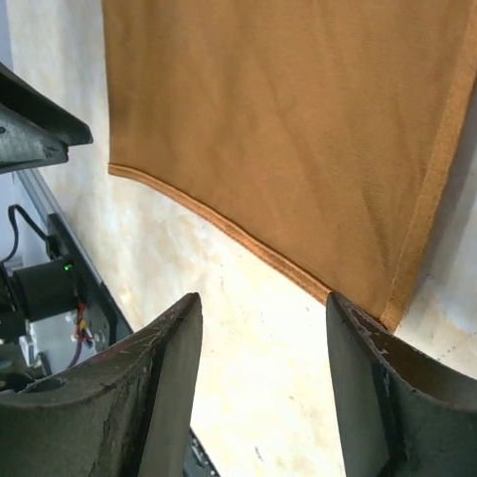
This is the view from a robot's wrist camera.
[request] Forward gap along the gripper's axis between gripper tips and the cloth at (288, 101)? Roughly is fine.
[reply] 8 centimeters
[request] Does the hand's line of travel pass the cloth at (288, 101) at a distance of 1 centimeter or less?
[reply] no
